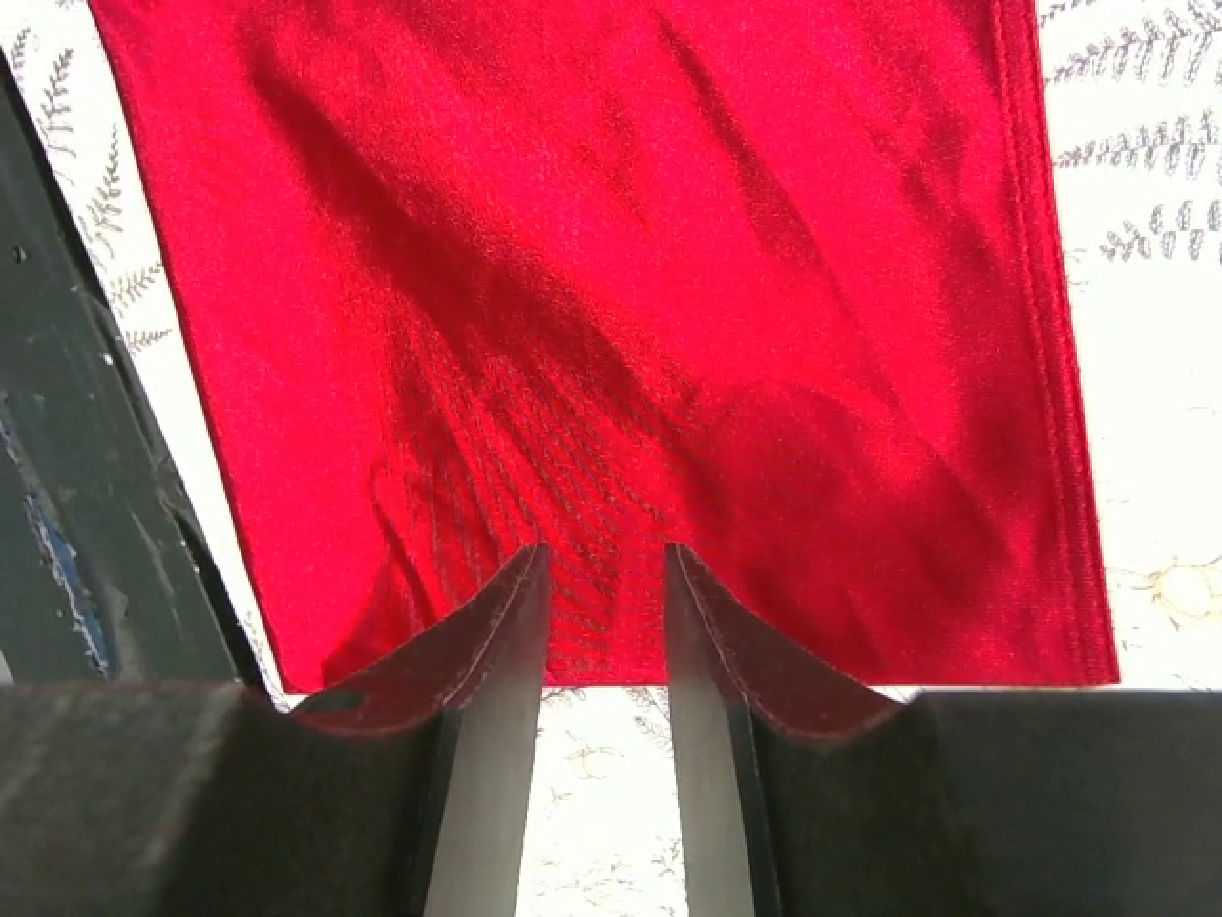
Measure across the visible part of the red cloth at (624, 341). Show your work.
Physical size ≈ 25.8 cm
Opposite edges: (190, 344), (1070, 338)
Size in the image = sqrt((1070 - 190)^2 + (344 - 338)^2) = 880 px
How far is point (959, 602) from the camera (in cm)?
18.7
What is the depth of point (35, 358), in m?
0.277
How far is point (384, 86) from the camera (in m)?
0.206
